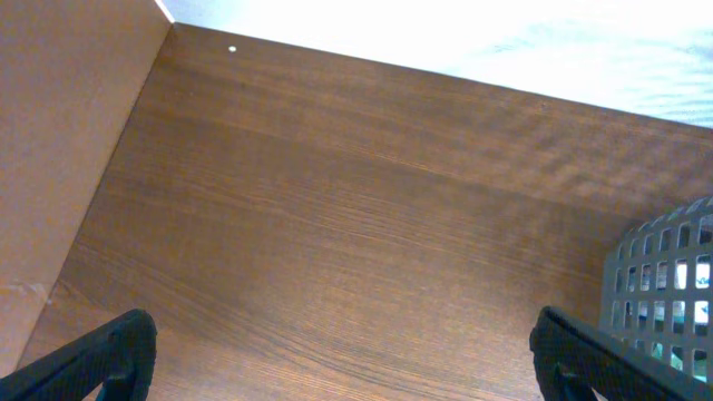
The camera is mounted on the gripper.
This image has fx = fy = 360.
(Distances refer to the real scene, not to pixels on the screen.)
- line length point <177, 338> to point <422, 381>: 297 mm
- line length point <207, 114> to point <205, 310>: 271 mm
- line length point <605, 322> to point <552, 199>: 154 mm
- point <207, 114> distance to camera: 518 mm
- distance camera to point <205, 310>: 446 mm
